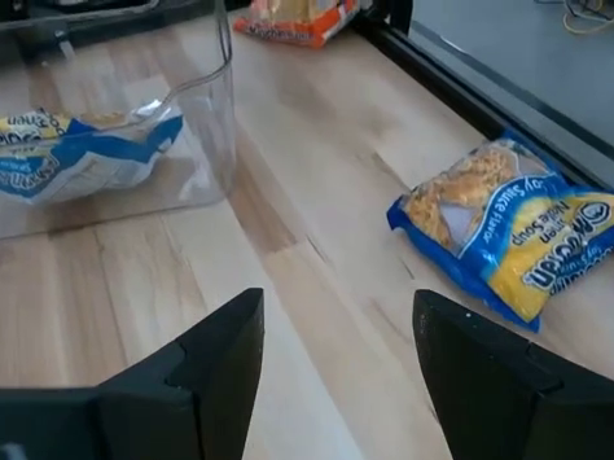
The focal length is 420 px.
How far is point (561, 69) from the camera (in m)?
2.45
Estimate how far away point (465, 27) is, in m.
2.80
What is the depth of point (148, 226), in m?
0.32
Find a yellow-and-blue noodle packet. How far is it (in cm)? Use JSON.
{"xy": [516, 231], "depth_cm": 26.4}
